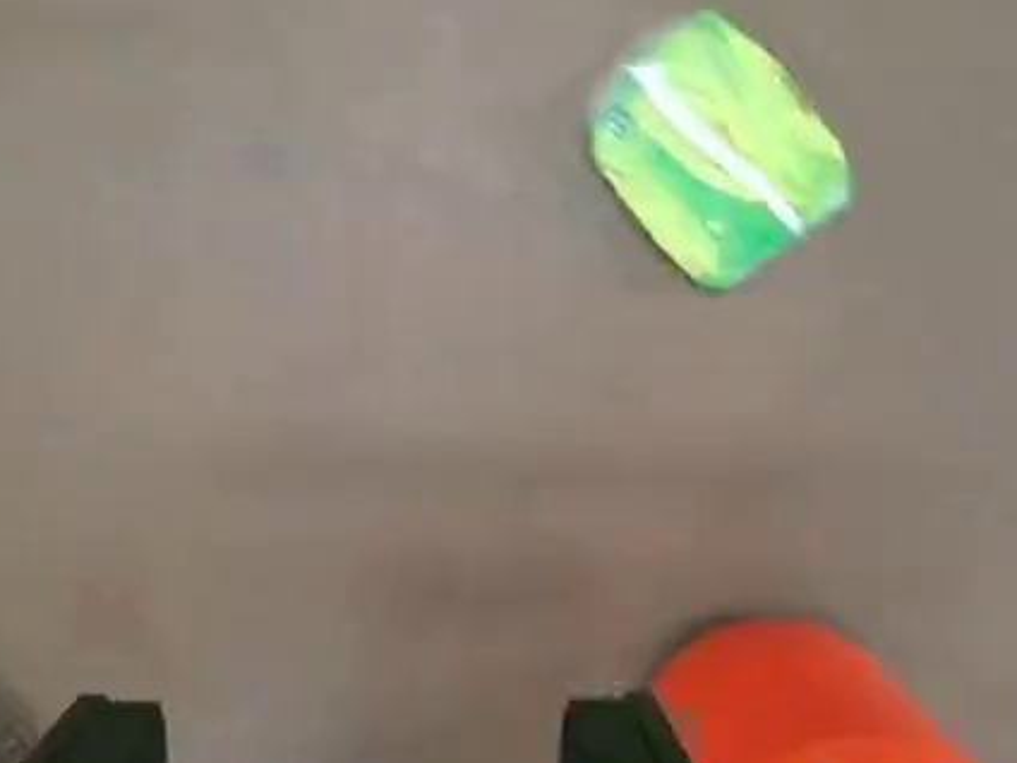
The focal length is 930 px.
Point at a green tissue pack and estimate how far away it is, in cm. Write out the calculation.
Location: (715, 149)
Opposite edges: (634, 43), (787, 246)
Size in pixels = √((787 - 634)² + (246 - 43)²) = 254 px
Real size ≈ 14.2 cm
Depth = focal length · real size / size in pixels = 930 · 14.2 / 254 = 52.0 cm
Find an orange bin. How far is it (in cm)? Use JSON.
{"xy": [831, 761], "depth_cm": 43.8}
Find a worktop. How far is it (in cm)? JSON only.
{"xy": [255, 315], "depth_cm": 59.4}
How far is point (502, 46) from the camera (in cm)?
56.0
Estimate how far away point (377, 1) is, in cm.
55.9
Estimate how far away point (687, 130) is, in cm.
51.3
